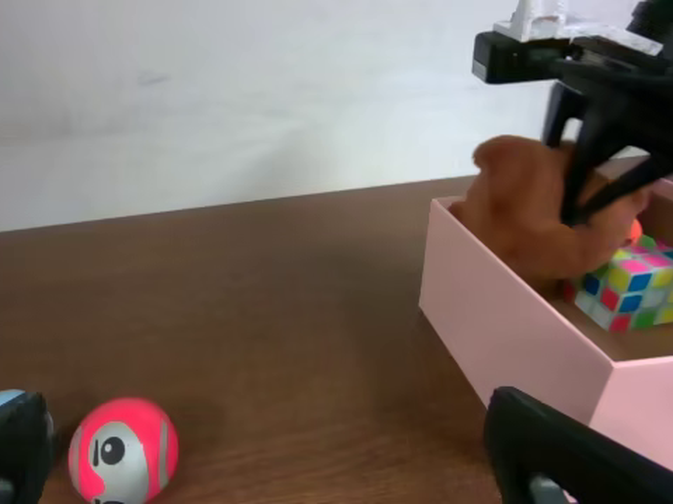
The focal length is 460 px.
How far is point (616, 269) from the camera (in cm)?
32.7
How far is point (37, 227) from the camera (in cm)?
60.6
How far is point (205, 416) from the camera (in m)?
0.311
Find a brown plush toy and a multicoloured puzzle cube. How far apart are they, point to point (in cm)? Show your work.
Brown plush toy: pixel (506, 212), depth ≈ 30.9 cm
Multicoloured puzzle cube: pixel (628, 294), depth ≈ 32.5 cm
Difference across the image ≈ 11.3 cm
Depth difference = 32.5 − 30.9 = 1.6 cm
Total distance = √(difference across the image² + depth difference²) = √(11.3² + 1.6²) = 11.4 cm
